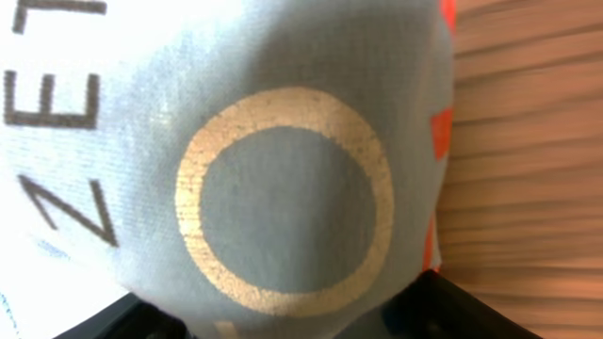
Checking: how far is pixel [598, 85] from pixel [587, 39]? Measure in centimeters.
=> 1.3cm
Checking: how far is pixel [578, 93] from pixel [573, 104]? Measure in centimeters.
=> 0.3cm
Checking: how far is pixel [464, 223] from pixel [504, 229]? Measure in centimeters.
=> 1.2cm
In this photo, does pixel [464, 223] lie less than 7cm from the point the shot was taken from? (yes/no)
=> no
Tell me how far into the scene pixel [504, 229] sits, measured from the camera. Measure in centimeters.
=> 9.5cm
